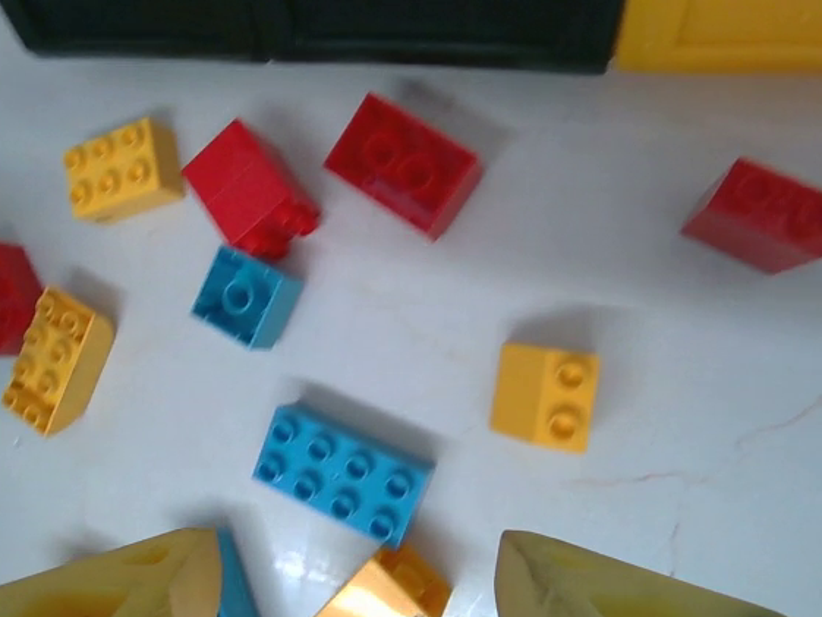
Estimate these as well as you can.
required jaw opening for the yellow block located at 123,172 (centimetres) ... 4.9
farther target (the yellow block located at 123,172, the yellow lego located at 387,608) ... yellow block
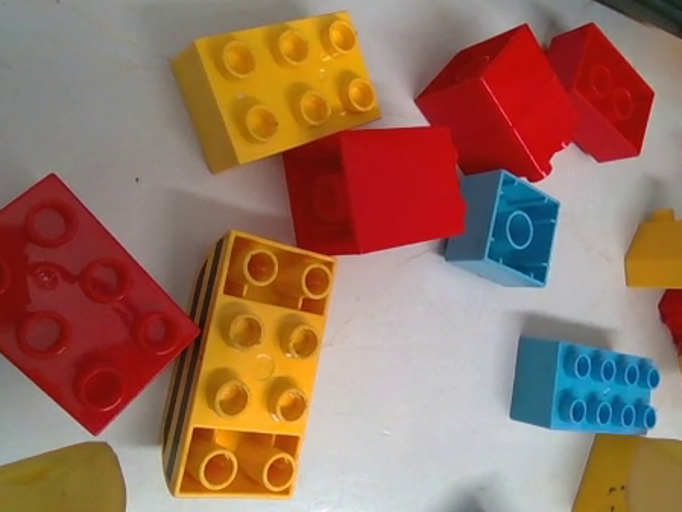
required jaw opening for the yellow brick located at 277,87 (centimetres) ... 3.1
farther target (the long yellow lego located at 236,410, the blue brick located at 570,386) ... blue brick
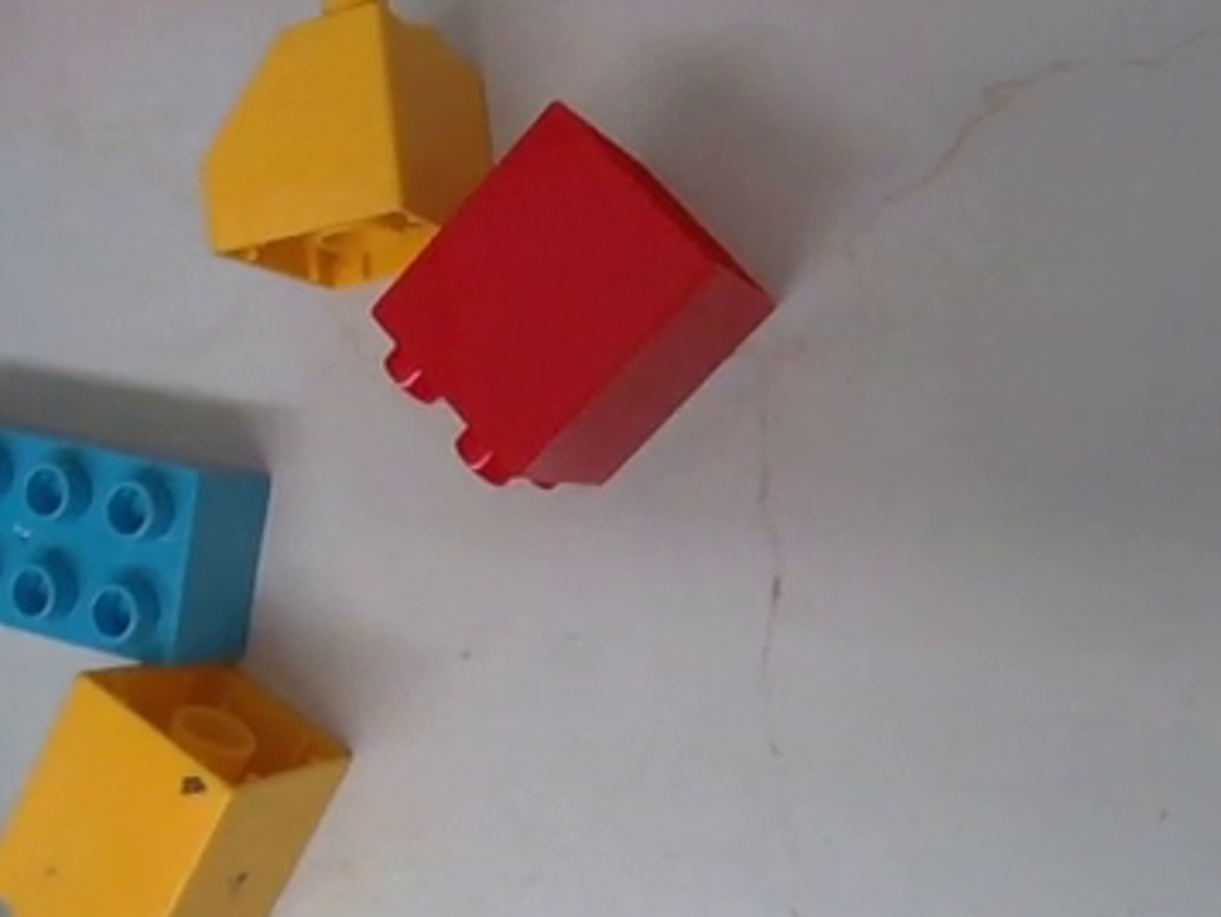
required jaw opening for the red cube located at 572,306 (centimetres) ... 3.9
